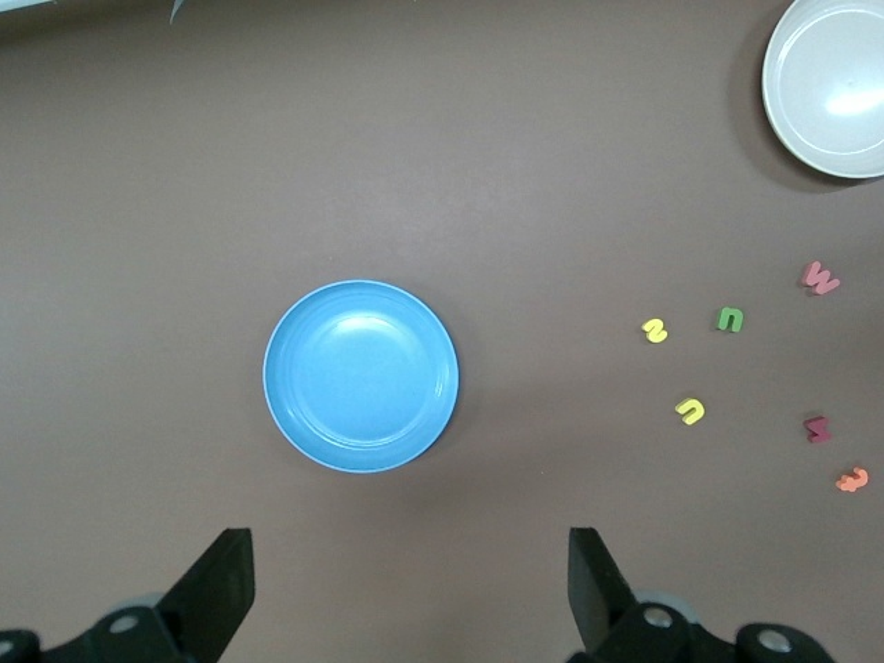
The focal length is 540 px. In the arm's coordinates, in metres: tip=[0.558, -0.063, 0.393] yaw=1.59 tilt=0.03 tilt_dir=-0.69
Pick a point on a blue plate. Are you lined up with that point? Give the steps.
Blue plate: at (361, 359)
Going straight down, the gripper lands at: (443, 356)
Gap right in the picture ~ -0.087 m
Gap up in the picture ~ -0.003 m
Picture right, in the arm's axes = (cos(yaw), sin(yaw)) = (cos(1.59), sin(1.59)) = (-0.019, 1.000)
Picture up, in the arm's axes = (-sin(yaw), cos(yaw)) = (-1.000, -0.019)
Move = gap right * picture right + gap up * picture up = -0.087 * (-0.019, 1.000) + (-0.003) * (-1.000, -0.019) = (0.005, -0.087) m
Target = tip + move = (0.558, -0.063) + (0.005, -0.087) = (0.563, -0.150) m
Distance to move = sqrt(0.005**2 + (-0.087)**2) = 0.087 m
Lined up (within 0.02 m)? 0.087 >= 0.02, so no
